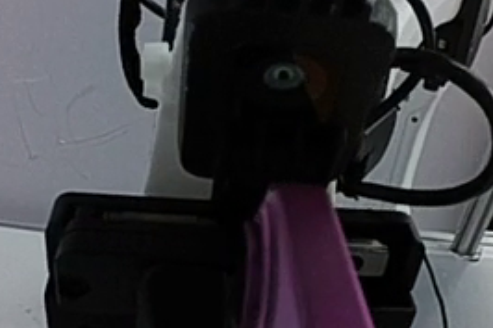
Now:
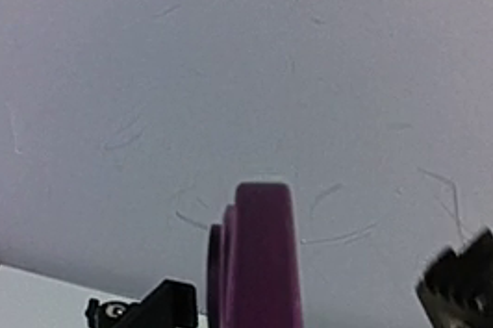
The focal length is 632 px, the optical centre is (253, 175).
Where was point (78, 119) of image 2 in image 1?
out of view
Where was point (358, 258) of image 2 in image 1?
[117, 156]
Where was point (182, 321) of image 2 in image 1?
out of view
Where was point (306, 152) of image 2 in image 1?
[60, 55]
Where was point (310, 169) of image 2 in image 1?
[64, 71]
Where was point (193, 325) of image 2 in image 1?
out of view
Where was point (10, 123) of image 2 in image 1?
out of view
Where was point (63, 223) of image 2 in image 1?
out of view
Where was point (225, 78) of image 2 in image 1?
out of view
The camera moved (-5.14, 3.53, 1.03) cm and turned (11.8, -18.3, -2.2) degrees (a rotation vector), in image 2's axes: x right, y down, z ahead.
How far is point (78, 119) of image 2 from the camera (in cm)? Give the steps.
Same point in image 1: out of view, so can't triangulate
Estimated depth ≈ 79.6 cm
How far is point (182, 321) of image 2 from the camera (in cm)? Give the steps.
Same point in image 1: out of view, so can't triangulate
Estimated depth ≈ 42.1 cm
